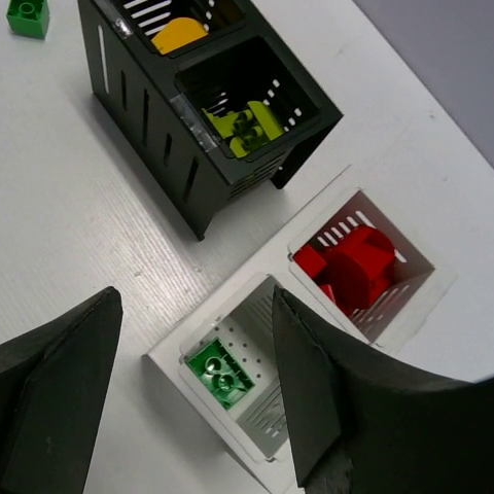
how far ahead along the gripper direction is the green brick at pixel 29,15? ~34.6 cm
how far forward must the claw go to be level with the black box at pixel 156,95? ~17.5 cm
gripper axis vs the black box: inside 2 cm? No
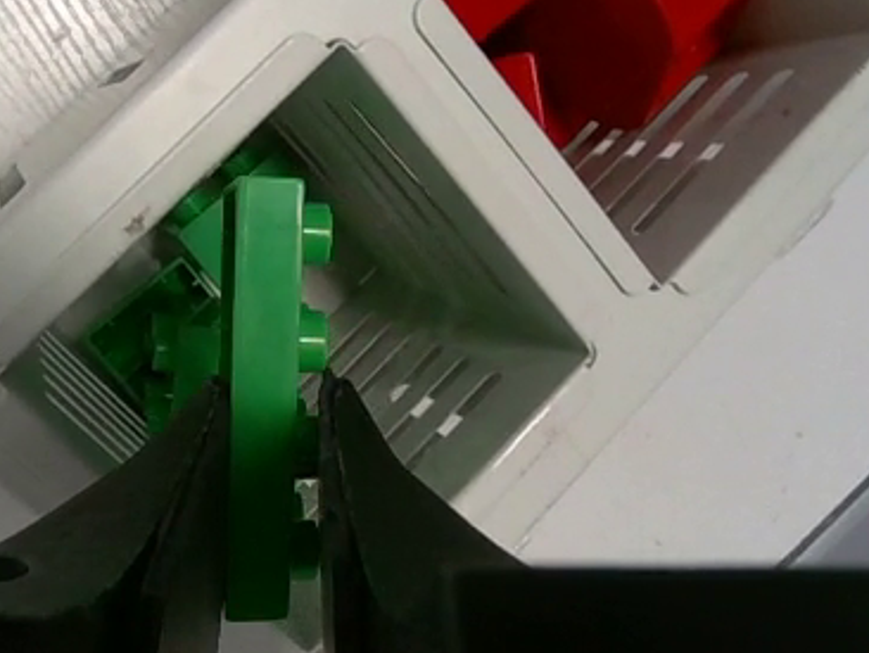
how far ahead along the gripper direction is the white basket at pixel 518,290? ~2.8 cm
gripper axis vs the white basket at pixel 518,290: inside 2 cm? No
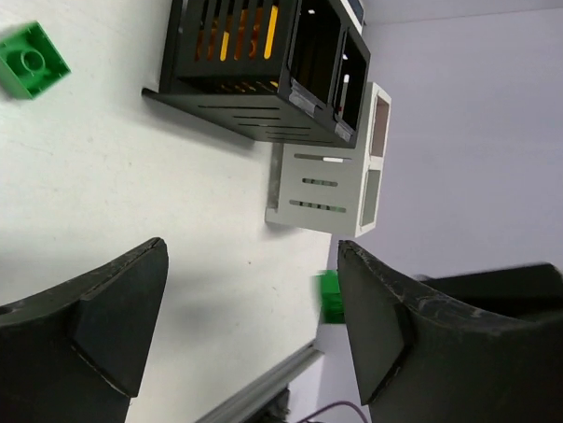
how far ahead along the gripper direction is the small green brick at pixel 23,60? ~11.5 cm
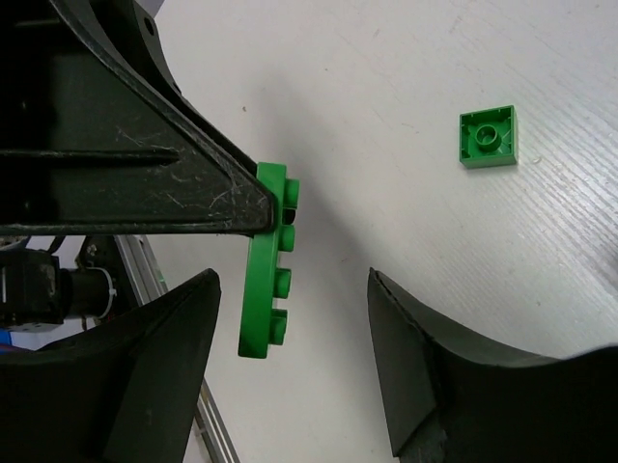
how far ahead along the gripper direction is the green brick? ~12.4 cm
